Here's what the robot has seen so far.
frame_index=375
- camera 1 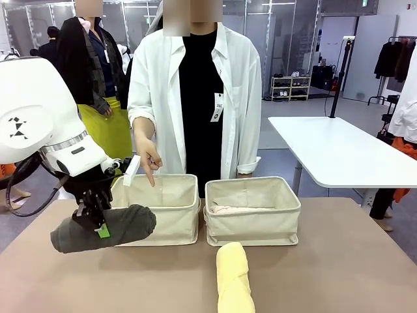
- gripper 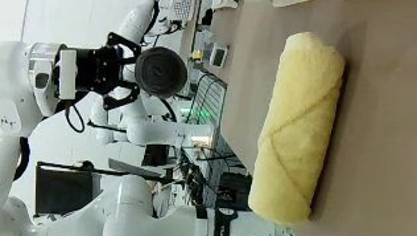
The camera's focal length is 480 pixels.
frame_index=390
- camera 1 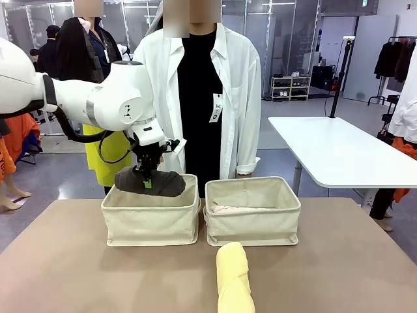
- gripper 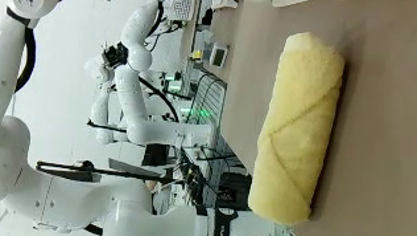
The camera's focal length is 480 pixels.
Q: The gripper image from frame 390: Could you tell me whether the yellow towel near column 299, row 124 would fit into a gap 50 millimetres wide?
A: no
